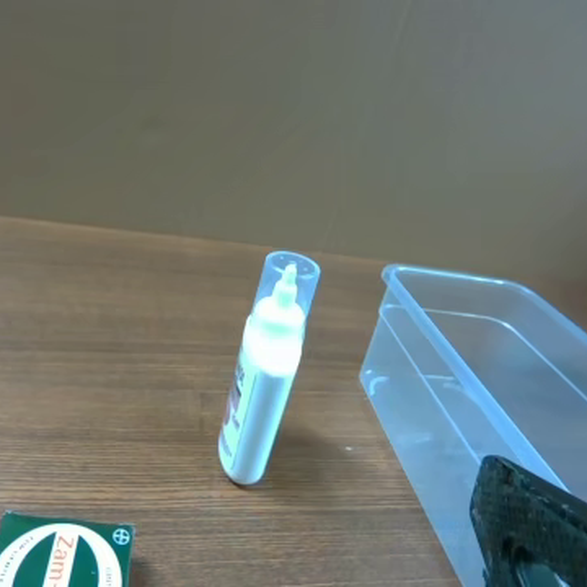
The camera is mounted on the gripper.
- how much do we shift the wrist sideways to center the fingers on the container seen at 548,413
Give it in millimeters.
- Close to 234mm to the right.
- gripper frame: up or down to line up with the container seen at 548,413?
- Go down.
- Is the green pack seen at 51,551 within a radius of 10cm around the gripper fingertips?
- No
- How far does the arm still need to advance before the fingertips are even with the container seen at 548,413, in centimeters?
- 22.9cm more.
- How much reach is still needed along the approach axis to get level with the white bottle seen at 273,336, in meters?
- I'd say 0.167m.
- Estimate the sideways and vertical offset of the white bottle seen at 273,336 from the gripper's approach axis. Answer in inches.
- Shift 1.1in to the right and 2.7in down.
